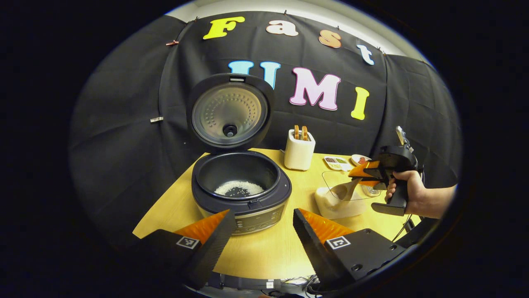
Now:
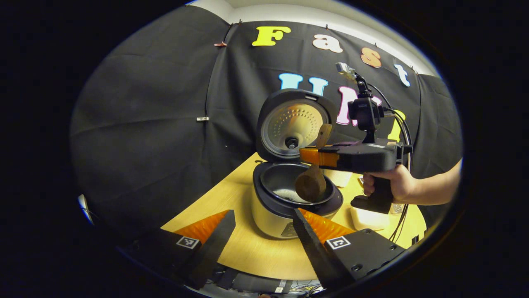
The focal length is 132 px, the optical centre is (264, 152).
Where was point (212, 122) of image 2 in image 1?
[167, 121]
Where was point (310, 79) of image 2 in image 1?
[262, 64]
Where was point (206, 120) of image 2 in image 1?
[160, 120]
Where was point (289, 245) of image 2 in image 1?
[247, 241]
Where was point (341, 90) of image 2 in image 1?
[295, 71]
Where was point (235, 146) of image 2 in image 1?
[190, 142]
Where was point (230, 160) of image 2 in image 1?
[191, 156]
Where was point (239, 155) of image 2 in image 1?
[198, 151]
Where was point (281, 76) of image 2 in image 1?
[231, 64]
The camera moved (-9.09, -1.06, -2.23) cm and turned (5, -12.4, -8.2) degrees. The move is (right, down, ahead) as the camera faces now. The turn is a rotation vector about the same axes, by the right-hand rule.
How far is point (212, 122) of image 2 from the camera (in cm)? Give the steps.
Match in image 1: (167, 121)
Lens distortion: too large to triangulate
Depth by eye ≈ 84.7 cm
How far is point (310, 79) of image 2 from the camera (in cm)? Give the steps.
Match in image 1: (262, 64)
Lens distortion: too large to triangulate
Depth by eye ≈ 69.6 cm
